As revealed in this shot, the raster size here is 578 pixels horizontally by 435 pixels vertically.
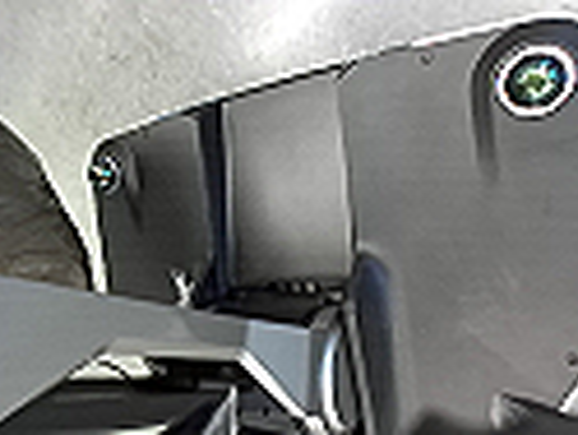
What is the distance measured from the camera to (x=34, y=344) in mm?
191

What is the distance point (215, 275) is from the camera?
53.6cm

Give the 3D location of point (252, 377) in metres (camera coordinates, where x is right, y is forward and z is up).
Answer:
(-0.032, 0.371, -0.141)

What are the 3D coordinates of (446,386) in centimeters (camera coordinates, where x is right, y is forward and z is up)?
(14.8, 38.4, -15.9)

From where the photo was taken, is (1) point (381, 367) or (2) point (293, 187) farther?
(2) point (293, 187)

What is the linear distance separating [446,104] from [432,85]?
0.021m

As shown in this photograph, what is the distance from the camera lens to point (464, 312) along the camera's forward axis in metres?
0.369

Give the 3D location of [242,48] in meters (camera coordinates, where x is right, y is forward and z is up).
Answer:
(-0.083, 0.766, 0.308)

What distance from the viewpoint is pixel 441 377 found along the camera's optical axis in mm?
385

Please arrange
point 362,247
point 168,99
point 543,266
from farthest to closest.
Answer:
point 168,99, point 362,247, point 543,266

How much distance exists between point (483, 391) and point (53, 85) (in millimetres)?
1119

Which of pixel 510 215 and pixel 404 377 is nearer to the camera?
pixel 510 215

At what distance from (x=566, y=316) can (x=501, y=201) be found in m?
0.107

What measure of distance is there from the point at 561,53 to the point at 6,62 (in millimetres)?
1268

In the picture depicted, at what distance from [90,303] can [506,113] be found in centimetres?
33.0

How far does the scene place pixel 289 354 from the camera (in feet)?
1.157

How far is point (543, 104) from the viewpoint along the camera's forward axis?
0.317 meters

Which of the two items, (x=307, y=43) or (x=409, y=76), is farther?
(x=307, y=43)

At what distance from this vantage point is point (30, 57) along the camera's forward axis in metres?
1.070

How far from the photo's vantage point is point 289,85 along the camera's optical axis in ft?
1.678

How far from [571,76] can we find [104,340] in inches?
14.30

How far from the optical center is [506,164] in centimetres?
34.1

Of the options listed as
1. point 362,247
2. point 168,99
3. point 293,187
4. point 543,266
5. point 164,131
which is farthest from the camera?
point 168,99
